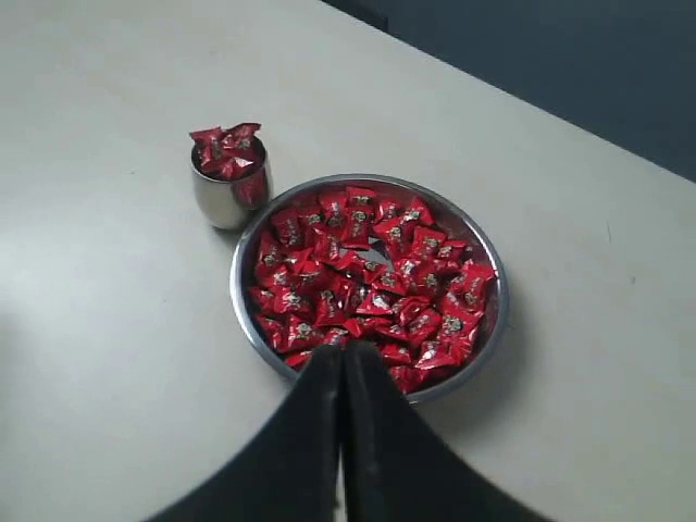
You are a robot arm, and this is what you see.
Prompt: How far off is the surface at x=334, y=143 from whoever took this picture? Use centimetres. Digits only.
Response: 59.9

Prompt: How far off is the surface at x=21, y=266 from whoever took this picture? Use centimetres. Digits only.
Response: 47.5

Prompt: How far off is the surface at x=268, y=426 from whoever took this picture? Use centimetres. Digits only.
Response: 8.2

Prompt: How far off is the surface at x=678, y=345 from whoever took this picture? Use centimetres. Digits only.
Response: 47.7

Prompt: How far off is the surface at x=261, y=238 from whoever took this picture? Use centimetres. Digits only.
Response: 48.1

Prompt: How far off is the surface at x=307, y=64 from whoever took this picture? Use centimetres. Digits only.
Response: 68.0

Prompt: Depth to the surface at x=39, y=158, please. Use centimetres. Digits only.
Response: 55.2

